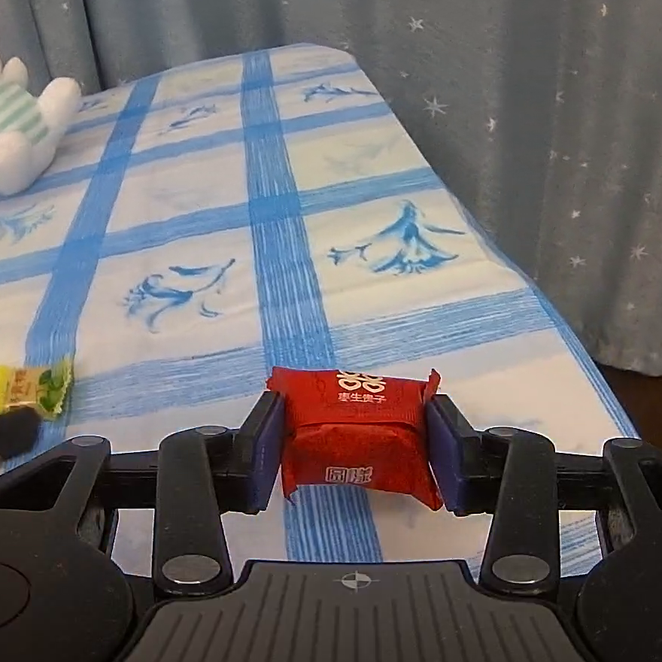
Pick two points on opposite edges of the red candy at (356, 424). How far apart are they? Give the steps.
Actual size ~ 2.8 cm
Edge pixels: (355, 485), (357, 373)
Size in pixels = sqrt((357 - 355)**2 + (485 - 373)**2) = 112 px
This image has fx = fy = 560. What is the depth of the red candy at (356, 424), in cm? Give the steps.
Depth = focal length * actual size / size in pixels = 560 * 2.8 / 112 = 14.0 cm
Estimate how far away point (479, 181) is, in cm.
75.0
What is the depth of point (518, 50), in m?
0.674
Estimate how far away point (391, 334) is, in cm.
22.8
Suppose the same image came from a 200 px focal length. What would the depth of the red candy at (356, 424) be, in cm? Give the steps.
Depth = focal length * actual size / size in pixels = 200 * 2.8 / 112 = 5.0 cm
